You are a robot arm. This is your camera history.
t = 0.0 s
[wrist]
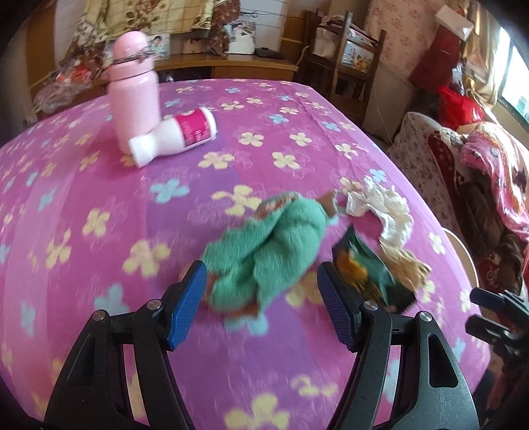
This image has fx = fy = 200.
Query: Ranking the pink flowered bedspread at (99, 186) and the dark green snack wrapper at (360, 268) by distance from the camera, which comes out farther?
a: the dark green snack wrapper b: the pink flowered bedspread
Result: b
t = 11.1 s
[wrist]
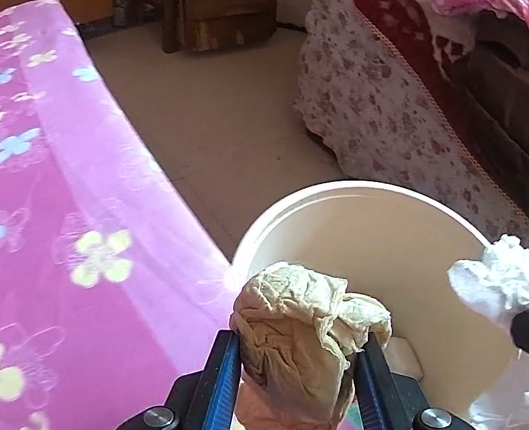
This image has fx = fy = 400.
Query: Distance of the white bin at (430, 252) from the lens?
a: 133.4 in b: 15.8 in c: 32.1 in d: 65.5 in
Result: b
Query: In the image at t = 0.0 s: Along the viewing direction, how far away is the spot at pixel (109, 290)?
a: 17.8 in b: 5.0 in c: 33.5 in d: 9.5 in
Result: b
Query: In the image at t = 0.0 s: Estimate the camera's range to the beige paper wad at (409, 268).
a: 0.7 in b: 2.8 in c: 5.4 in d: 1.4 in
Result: c
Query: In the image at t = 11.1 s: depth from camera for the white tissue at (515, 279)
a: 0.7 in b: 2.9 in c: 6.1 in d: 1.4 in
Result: c
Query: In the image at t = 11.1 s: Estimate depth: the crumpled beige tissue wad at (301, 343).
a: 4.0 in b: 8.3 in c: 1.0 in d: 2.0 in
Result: a
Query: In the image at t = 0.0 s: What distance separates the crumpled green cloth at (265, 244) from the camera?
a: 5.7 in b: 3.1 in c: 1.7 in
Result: a
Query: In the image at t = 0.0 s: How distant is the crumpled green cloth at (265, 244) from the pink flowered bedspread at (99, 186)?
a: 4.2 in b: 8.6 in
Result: b
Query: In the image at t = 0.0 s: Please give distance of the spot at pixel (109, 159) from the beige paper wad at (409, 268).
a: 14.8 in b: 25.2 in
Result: a
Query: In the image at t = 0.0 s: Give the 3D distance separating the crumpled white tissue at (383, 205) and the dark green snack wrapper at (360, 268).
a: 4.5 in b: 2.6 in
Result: a
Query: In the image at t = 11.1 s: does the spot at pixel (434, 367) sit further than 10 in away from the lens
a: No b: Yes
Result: b
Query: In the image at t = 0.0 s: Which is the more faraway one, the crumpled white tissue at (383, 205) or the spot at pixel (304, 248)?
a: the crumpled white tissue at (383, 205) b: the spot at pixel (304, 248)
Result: a
